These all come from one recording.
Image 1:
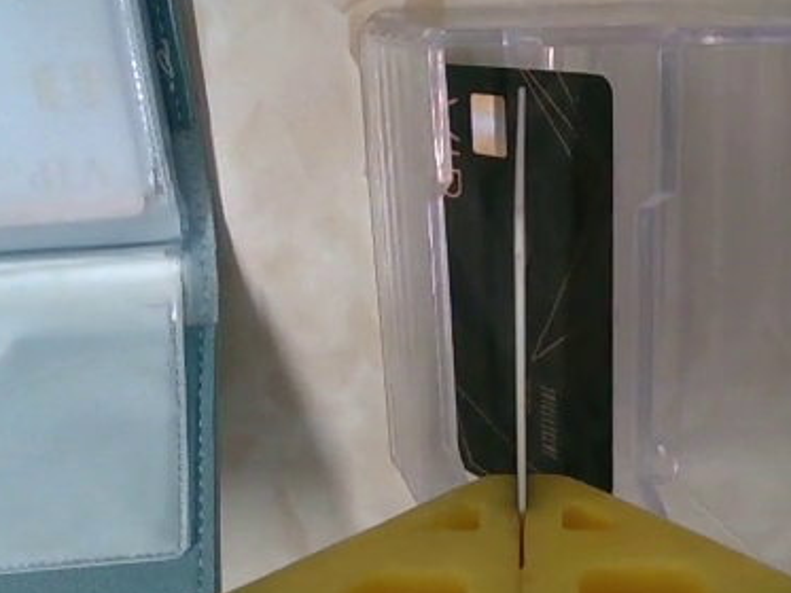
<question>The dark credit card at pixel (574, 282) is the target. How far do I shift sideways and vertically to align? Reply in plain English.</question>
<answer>The sideways and vertical offset from the gripper's axis to the dark credit card at pixel (574, 282) is 8 mm to the right and 4 mm up.</answer>
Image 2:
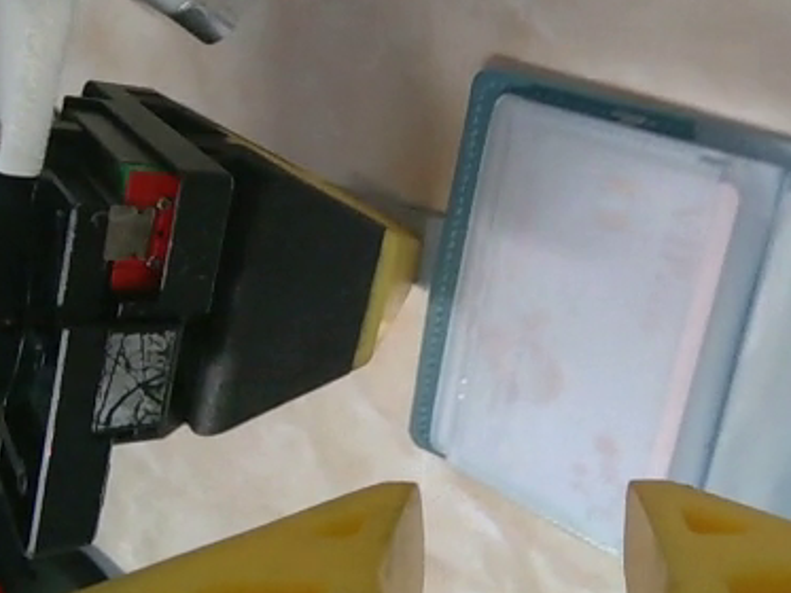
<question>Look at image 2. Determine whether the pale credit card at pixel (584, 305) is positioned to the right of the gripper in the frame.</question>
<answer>yes</answer>
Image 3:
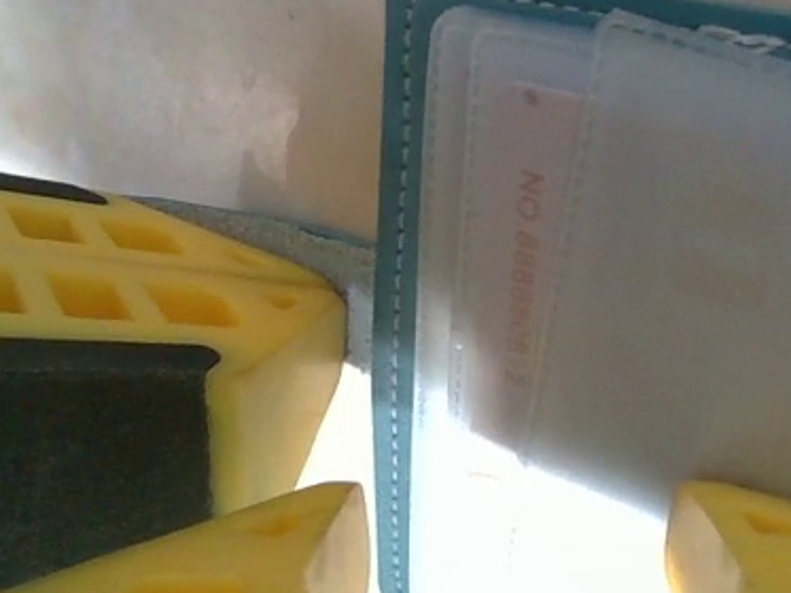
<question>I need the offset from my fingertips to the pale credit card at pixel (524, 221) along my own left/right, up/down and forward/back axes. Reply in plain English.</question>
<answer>To touch the pale credit card at pixel (524, 221), the robot must shift its gripper 0 mm to the left, 31 mm up and 13 mm forward.</answer>
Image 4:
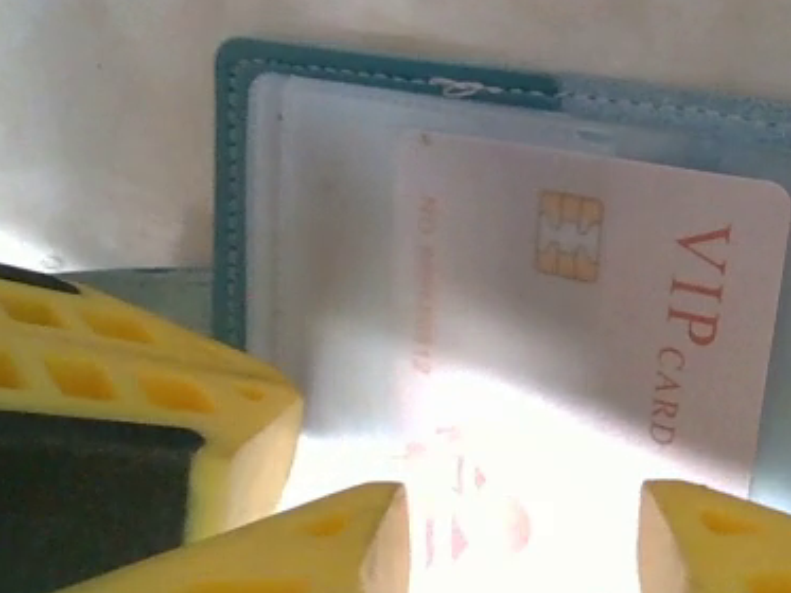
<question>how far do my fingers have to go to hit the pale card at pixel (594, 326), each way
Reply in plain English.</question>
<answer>The fingertips will meet the pale card at pixel (594, 326) after a gripper-frame move of 10 mm to the right, 8 mm up and 26 mm forward.</answer>
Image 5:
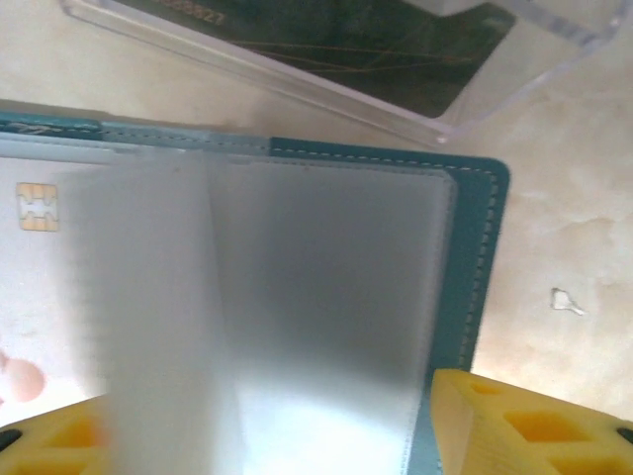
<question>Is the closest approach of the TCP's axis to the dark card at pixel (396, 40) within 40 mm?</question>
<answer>no</answer>
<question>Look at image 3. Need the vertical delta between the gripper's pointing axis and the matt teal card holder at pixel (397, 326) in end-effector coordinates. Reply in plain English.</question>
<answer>To line the gripper up with the matt teal card holder at pixel (397, 326) in its own frame, it must move 10 mm up.</answer>
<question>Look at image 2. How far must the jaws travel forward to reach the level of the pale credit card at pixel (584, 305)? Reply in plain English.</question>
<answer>Only counting the approach direction, the pale credit card at pixel (584, 305) is forward of the fingertip plane by 92 mm.</answer>
